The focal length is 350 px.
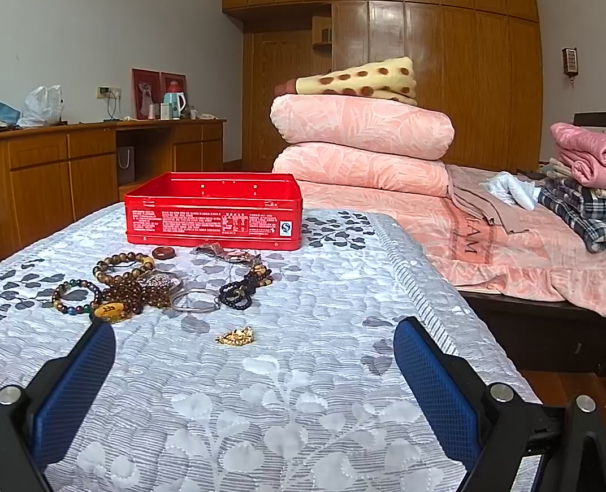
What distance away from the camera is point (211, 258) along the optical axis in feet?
1.415

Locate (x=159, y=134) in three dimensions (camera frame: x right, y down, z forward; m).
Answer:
(-1.082, -0.854, 2.396)

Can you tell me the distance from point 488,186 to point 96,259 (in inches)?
49.51

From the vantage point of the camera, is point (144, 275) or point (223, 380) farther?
point (144, 275)

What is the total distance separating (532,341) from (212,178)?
3.450 feet

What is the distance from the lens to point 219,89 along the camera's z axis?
12.226 feet

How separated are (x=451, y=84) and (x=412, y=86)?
98.29 inches

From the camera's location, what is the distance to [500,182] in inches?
44.51

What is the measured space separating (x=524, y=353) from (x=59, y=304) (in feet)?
3.973

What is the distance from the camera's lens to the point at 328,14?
340.9cm

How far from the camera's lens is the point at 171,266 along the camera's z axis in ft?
1.300

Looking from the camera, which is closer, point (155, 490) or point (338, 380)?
point (155, 490)

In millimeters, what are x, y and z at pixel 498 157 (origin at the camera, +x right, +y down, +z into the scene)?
(2101, -878, 3174)

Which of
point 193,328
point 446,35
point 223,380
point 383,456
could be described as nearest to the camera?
point 383,456

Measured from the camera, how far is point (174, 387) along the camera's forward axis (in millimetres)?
208

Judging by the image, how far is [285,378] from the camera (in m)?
0.230

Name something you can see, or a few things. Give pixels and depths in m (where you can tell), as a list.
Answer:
- grey leaf cloth (255,447): 0.170 m
- thin silver ring (194,300)
- yellow stone (111,312): 0.272 m
- red box (213,207): 0.441 m

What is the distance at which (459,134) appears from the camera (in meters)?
3.242
